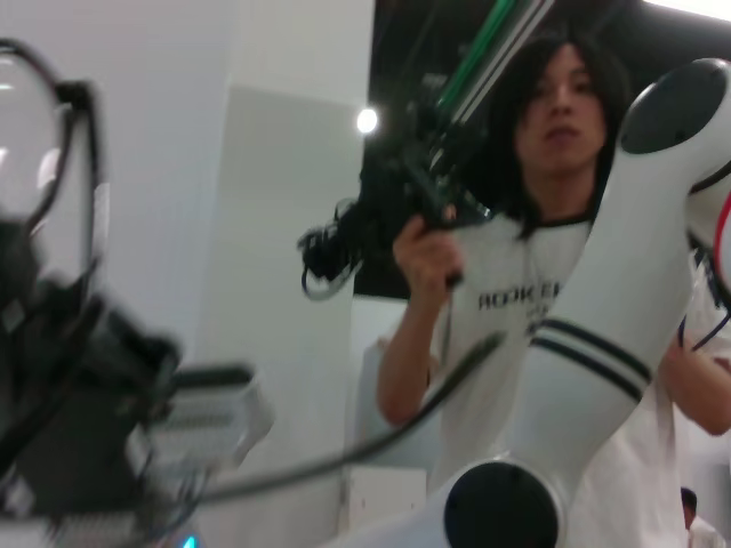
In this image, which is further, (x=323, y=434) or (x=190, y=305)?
(x=323, y=434)

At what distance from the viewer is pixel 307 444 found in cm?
176.4

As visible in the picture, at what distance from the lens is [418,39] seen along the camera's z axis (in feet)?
15.744

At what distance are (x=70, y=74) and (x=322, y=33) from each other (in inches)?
52.05

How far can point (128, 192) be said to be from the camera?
0.796 meters

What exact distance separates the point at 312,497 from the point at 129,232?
114.2cm

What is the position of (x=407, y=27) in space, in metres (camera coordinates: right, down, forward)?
(0.333, -1.691, 4.739)

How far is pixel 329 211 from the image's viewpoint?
1.897 meters

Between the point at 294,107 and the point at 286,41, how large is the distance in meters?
0.200

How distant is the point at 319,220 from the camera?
1883 mm

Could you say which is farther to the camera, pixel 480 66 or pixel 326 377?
pixel 480 66

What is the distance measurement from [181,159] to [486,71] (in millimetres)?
3287

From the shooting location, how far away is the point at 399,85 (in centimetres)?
549.0

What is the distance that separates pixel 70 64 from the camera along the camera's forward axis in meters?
0.804

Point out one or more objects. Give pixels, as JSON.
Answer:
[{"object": "person", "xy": [537, 263]}, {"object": "glasses", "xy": [51, 127]}]

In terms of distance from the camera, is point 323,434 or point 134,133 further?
point 323,434

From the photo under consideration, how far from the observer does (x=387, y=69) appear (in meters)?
5.262

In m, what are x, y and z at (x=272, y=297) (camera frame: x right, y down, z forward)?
(-0.223, 0.053, 1.808)
